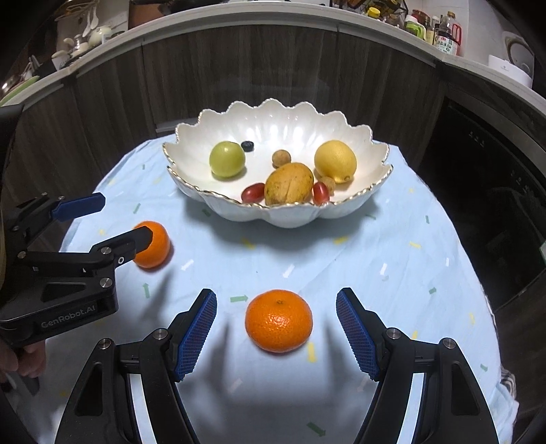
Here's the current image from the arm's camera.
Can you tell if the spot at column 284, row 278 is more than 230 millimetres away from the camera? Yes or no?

no

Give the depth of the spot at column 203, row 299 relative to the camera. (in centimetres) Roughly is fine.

It's roughly 10 centimetres from the lens.

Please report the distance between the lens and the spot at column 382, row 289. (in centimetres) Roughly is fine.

I'd say 18 centimetres.

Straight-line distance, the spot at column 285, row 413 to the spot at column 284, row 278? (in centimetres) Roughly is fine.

Around 11 centimetres.

